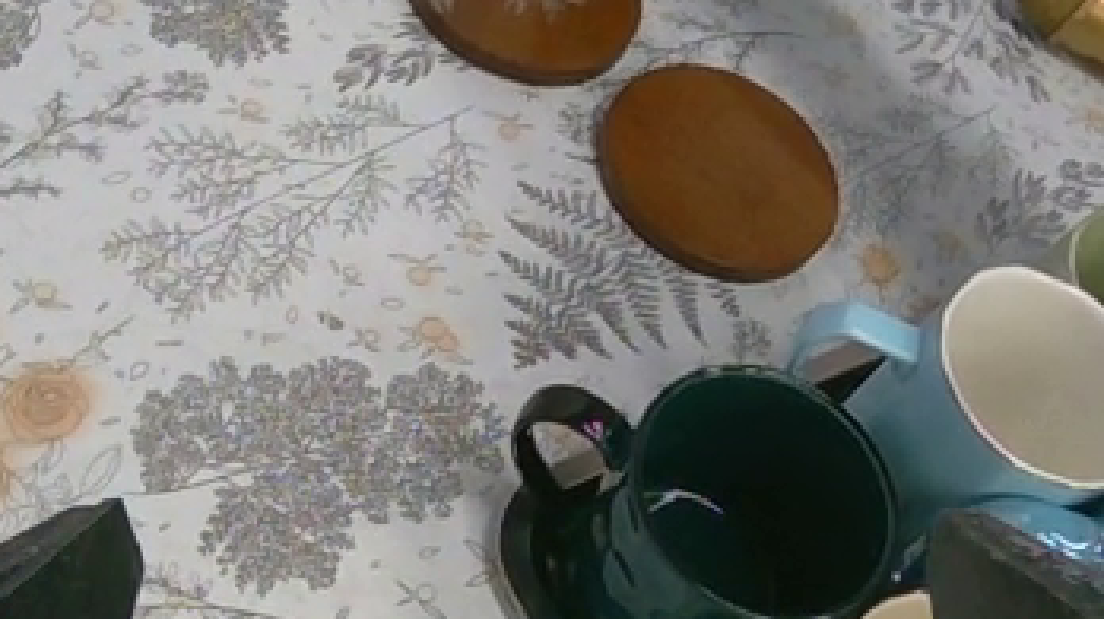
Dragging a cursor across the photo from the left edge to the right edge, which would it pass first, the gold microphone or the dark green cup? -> The dark green cup
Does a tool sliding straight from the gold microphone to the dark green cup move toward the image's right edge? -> No
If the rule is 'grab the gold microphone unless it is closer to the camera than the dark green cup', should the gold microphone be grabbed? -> Yes
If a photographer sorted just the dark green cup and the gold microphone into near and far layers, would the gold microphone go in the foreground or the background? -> The background
